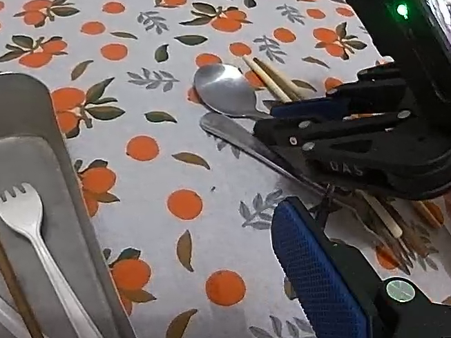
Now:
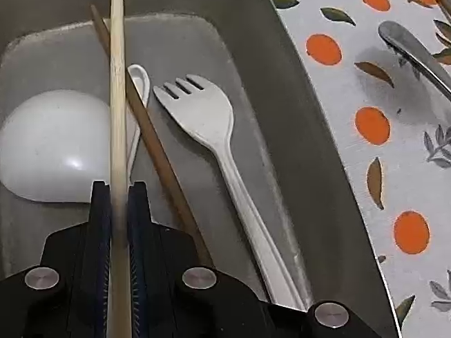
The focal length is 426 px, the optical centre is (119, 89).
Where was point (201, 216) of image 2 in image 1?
[29, 286]
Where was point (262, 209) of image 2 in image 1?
[78, 279]
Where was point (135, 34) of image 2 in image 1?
out of view
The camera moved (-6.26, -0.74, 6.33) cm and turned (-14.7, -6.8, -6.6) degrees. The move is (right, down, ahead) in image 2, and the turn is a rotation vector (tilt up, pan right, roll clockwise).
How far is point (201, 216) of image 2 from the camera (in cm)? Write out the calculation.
Match in image 1: (29, 286)
Lens distortion: too large to triangulate
Depth by eye ≈ 16.3 cm
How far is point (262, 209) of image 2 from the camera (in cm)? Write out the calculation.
Match in image 1: (78, 279)
Lens distortion: too large to triangulate
Depth by eye ≈ 16.4 cm
